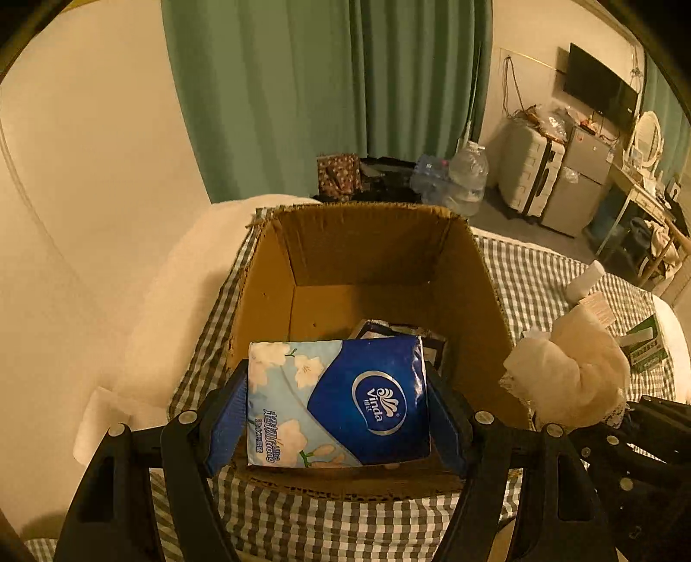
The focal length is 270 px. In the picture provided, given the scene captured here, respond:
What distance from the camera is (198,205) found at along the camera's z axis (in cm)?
48.0

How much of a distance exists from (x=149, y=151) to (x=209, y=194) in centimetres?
36.5

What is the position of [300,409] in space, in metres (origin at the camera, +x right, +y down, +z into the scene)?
(-0.013, 0.042, 0.091)

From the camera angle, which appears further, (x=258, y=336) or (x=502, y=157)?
(x=502, y=157)

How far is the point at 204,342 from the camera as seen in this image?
34.1 cm

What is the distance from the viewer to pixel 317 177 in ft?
4.397

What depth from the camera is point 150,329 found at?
35.1 centimetres

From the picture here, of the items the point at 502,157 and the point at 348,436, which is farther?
the point at 502,157

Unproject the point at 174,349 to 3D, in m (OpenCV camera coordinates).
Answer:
(-0.236, 0.079, 0.334)

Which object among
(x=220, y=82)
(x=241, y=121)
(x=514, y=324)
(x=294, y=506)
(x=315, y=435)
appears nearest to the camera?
(x=315, y=435)

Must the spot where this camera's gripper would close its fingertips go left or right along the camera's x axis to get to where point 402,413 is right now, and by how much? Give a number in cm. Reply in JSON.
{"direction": "right", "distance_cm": 2.5}

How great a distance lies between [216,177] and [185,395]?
59.9 centimetres

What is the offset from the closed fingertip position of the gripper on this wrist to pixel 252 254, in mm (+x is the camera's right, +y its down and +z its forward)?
(-78, -74, 113)

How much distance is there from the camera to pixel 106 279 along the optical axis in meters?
0.295

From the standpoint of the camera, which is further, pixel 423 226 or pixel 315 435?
pixel 423 226

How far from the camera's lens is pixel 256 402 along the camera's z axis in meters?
0.093

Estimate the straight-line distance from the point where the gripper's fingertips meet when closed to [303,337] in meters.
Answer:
0.222

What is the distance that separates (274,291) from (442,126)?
191.3 cm

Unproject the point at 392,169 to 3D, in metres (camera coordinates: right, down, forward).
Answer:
(0.432, -0.941, 1.793)

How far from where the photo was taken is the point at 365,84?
4.612 feet

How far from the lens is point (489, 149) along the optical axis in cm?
146.7

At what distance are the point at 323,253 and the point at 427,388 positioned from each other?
26.4 centimetres

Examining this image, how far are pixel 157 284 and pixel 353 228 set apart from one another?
0.354 m

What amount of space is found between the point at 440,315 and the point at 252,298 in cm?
23.8

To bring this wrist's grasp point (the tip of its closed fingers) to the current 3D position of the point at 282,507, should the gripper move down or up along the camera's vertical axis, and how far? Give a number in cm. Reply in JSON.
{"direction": "down", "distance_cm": 19.8}

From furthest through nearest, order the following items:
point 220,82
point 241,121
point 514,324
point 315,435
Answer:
point 241,121 → point 220,82 → point 514,324 → point 315,435

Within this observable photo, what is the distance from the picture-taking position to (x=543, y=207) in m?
1.292
